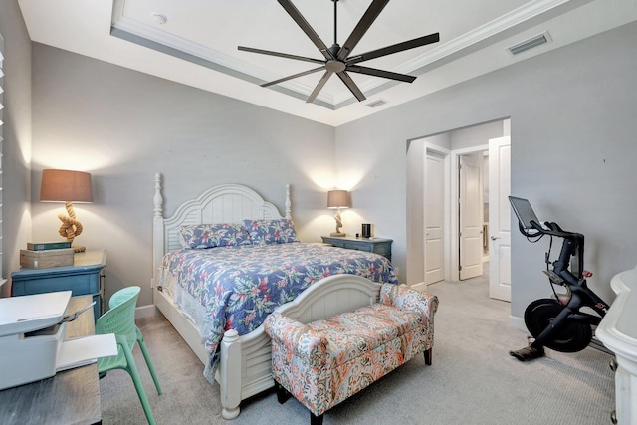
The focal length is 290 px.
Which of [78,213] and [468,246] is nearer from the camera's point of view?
[78,213]

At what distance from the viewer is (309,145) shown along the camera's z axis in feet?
15.7

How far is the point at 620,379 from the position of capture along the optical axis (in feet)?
4.09

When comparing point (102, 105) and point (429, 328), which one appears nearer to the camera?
point (429, 328)

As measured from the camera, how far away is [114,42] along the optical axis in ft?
8.87

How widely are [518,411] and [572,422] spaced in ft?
0.88

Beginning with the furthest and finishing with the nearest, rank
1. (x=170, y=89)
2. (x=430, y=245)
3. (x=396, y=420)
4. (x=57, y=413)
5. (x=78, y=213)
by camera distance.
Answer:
(x=430, y=245)
(x=170, y=89)
(x=78, y=213)
(x=396, y=420)
(x=57, y=413)

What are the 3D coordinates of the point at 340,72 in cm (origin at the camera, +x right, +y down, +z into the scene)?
(18, -113, 232)

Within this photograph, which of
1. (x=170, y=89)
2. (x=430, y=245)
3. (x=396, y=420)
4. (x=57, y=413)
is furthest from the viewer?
(x=430, y=245)

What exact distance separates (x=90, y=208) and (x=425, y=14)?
3678mm

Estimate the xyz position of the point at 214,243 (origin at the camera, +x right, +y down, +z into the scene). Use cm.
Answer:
(-117, 35, 325)

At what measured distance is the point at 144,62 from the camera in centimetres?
305

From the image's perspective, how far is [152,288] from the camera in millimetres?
3305

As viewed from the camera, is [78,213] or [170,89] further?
[170,89]

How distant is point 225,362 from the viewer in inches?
65.6

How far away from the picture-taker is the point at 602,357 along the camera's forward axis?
2365 mm

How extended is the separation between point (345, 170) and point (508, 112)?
98.0 inches

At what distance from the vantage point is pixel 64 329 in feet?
3.06

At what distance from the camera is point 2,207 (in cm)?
179

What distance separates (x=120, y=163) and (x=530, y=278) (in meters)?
4.42

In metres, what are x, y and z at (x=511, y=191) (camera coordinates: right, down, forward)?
(2.01, -0.22, 3.02)

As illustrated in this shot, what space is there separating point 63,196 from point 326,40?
2.80 metres

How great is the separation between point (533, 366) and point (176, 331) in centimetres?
314
